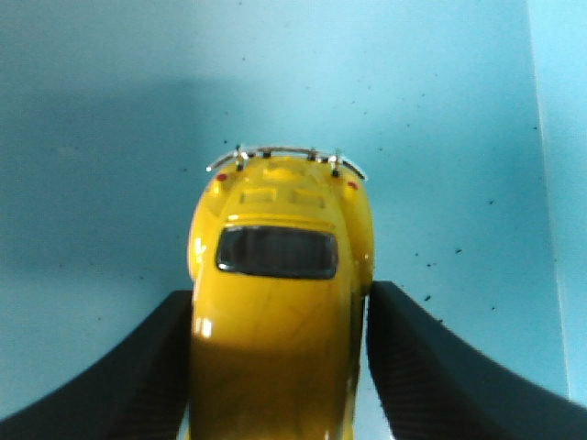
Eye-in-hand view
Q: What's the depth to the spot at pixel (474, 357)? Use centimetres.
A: Roughly 7.7 centimetres
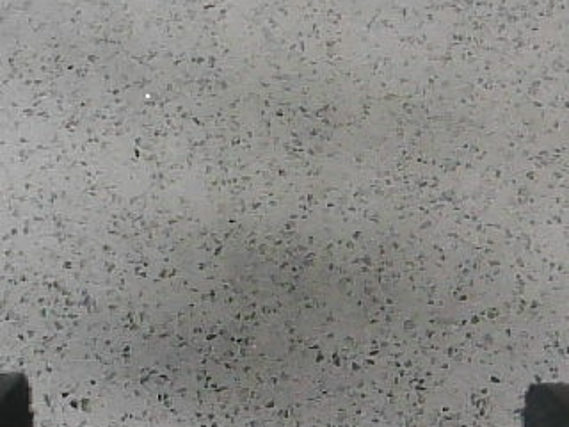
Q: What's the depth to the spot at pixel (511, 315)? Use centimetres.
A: Roughly 29.3 centimetres
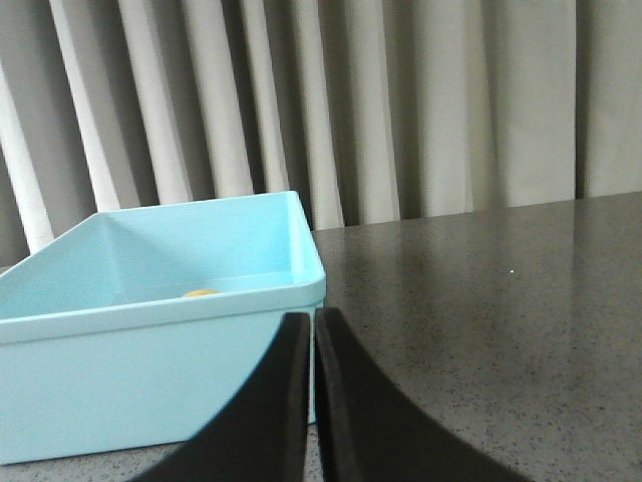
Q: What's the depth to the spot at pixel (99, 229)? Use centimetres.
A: Roughly 54.4 centimetres
